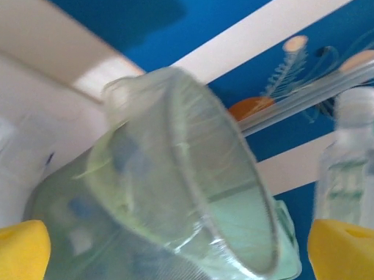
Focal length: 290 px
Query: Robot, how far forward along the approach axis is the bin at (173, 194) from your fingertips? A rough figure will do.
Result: 14 cm.
